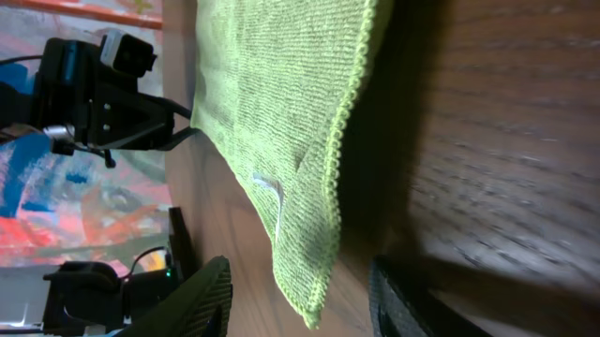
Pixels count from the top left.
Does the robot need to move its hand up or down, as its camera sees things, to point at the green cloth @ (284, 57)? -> up
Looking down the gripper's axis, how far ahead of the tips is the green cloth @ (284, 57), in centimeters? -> approx. 7.9 centimeters
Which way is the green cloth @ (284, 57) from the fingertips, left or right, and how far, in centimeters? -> 0.6 centimeters left
